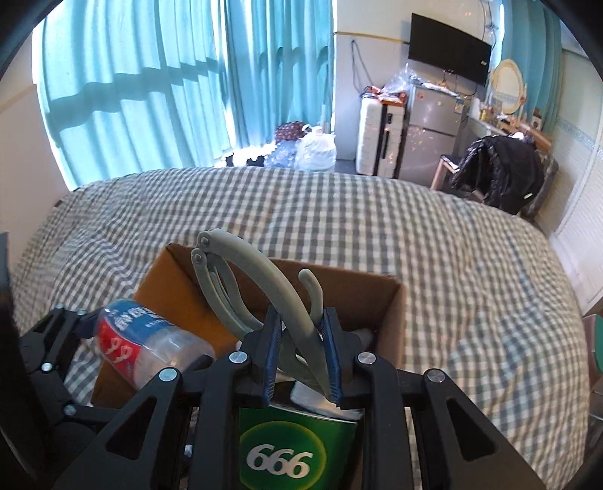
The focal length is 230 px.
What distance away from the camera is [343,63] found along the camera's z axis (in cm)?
134.0

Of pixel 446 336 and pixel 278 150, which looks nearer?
pixel 446 336

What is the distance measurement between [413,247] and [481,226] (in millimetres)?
187

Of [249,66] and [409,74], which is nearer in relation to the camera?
[409,74]

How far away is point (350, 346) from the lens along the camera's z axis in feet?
0.277

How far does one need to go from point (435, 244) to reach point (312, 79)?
6.258 feet

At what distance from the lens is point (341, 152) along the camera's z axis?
1908 millimetres

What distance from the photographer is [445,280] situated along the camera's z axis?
0.910 feet

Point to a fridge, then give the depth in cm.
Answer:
(430,128), 127.6 cm

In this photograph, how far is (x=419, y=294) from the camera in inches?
10.39

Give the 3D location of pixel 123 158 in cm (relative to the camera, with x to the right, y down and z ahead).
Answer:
(-86.7, -46.1, 81.6)

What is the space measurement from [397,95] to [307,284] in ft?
5.710

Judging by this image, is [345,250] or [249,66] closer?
[345,250]

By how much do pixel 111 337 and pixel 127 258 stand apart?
284 mm

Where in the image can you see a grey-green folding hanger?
[266, 276]

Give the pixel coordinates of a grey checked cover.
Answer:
(377, 234)

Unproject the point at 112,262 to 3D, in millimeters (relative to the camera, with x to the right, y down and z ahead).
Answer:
(-321, 15, 297)

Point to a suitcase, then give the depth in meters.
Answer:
(373, 132), 1.366 meters

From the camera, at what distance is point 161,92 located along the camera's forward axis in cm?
88.9

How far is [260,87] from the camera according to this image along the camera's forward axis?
163.4 centimetres

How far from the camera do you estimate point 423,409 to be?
55 mm
